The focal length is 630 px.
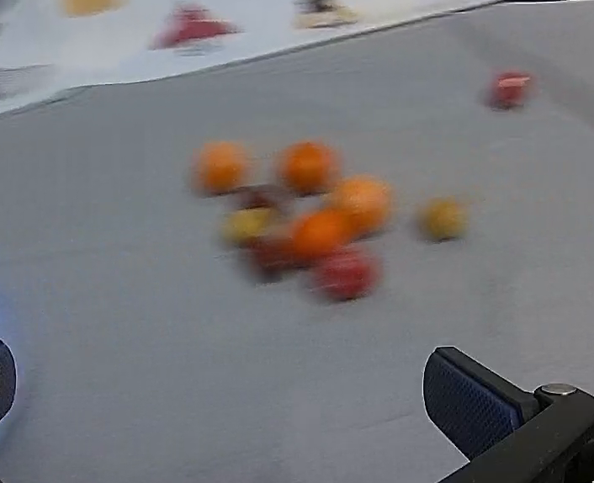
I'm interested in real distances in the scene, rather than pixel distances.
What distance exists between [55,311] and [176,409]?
0.378 ft

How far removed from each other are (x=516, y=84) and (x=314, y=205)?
210mm

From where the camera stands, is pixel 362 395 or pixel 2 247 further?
pixel 2 247

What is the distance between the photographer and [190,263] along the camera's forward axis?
40.5cm

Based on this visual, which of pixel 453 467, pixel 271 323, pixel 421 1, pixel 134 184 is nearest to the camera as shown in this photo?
pixel 453 467

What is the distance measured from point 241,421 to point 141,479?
5.9 centimetres

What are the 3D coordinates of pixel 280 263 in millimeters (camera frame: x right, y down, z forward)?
(-10, 14, 393)

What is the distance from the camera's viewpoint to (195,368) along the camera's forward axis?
1.131ft

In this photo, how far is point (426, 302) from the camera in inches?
14.42

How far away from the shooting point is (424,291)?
372 millimetres

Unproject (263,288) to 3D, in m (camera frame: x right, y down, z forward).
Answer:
(-0.020, 0.029, 0.386)

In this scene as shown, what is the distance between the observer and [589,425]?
0.08 meters

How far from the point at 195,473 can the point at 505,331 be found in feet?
0.61

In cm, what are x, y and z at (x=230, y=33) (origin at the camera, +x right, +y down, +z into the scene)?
(-6.6, -21.5, 62.6)

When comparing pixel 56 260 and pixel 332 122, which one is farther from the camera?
pixel 332 122

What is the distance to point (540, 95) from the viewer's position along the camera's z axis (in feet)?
1.67

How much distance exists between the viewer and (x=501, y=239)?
1.299ft

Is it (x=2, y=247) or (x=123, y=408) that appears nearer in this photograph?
(x=123, y=408)

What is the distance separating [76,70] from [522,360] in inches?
19.92

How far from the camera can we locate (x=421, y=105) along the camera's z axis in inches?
20.26

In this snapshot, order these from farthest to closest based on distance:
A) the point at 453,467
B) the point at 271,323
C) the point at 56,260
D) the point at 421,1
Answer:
the point at 421,1 > the point at 56,260 > the point at 271,323 > the point at 453,467

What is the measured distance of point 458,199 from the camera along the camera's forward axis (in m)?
0.43

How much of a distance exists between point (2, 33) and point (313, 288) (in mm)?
473
